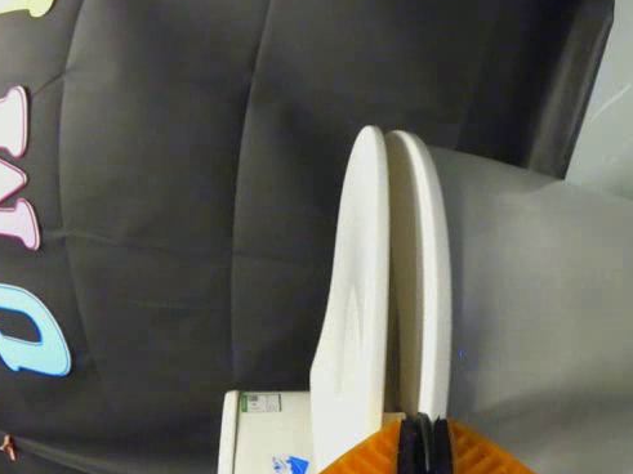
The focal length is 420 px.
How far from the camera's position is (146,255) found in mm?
794

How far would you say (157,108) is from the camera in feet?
2.197

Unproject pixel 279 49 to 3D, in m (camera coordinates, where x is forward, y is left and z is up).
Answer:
(0.629, 0.079, 0.346)

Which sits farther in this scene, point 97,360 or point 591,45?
point 97,360

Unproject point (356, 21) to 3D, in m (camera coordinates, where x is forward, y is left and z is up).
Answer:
(0.607, -0.041, 0.403)

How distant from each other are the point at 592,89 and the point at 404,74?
338 millimetres

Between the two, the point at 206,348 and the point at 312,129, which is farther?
the point at 206,348

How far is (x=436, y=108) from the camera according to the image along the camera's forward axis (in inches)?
26.53

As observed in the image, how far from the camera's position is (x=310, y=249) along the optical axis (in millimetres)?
791

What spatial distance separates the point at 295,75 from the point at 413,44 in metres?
0.201

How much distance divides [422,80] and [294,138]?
0.791 feet

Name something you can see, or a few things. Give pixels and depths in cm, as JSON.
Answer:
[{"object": "creased black cloth wall", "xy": [210, 160], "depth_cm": 71.3}]

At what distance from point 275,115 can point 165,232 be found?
319 millimetres

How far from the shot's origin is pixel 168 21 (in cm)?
59.9

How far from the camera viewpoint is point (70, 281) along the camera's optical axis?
818 millimetres

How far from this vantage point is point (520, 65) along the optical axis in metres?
0.633

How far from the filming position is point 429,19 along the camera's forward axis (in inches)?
23.76
